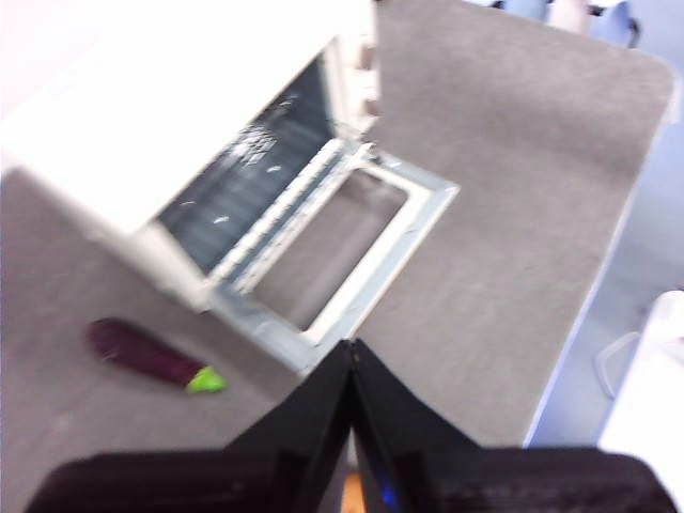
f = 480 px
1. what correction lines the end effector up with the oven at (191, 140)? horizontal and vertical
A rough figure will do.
144 millimetres left, 16 millimetres up
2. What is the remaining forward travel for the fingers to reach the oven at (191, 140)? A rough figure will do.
345 millimetres
